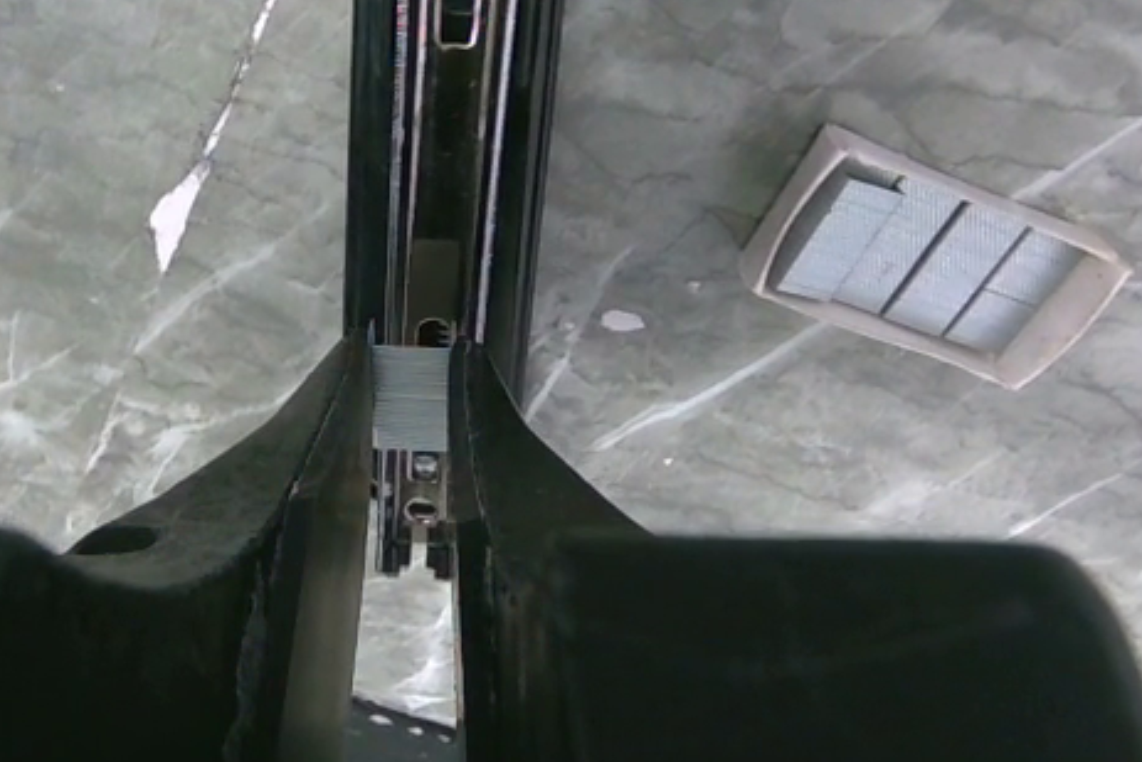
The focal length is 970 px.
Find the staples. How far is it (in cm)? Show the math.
Location: (405, 385)
Edge pixels: (410, 346), (410, 452)
Apparent span = 452 − 346 = 106 px
True span ≈ 1.7 cm
Depth = focal length × true span / apparent span = 970 × 1.7 / 106 = 15.6 cm
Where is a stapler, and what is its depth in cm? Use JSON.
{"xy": [477, 23], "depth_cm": 13.9}
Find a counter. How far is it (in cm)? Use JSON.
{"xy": [8, 23], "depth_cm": 16.4}
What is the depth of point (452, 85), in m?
0.14
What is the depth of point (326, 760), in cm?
9.0
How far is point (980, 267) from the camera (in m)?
0.17
